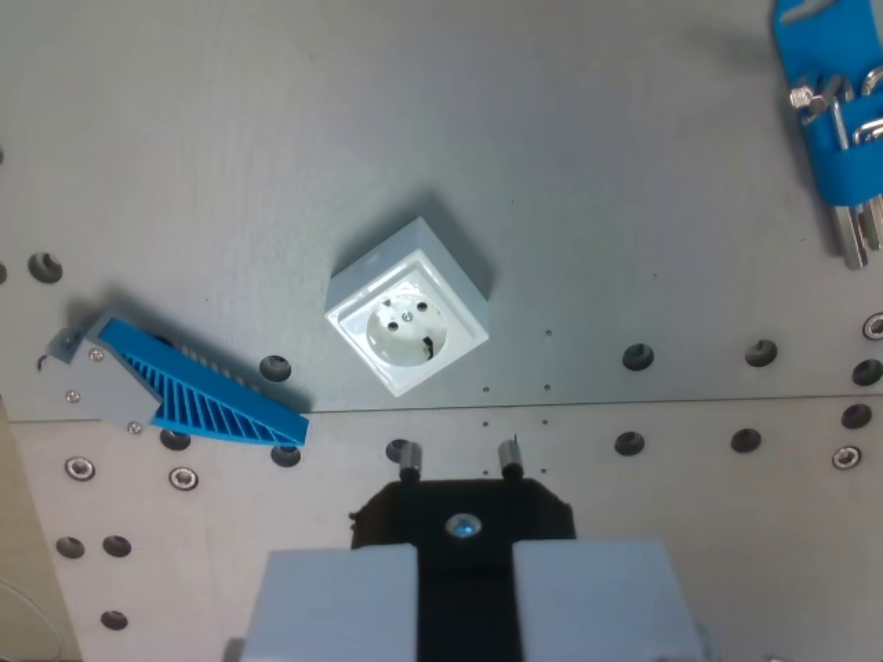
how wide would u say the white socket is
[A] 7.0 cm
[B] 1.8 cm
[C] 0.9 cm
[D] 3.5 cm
A
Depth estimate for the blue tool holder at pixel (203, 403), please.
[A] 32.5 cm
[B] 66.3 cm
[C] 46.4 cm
C
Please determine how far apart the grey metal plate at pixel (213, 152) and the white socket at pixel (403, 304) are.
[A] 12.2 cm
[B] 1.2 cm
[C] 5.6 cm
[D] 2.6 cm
A
